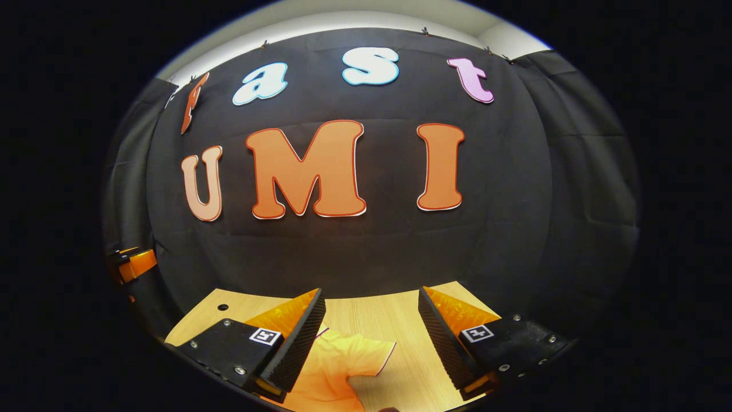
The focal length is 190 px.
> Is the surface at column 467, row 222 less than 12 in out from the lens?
Nope
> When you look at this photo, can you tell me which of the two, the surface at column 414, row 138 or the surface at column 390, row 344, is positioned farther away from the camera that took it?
The surface at column 414, row 138
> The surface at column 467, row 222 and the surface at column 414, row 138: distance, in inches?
Approximately 15.5 in
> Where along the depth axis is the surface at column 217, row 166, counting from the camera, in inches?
Approximately 18.7 in
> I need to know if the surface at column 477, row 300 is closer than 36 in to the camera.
Yep
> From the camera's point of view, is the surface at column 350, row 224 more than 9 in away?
Yep
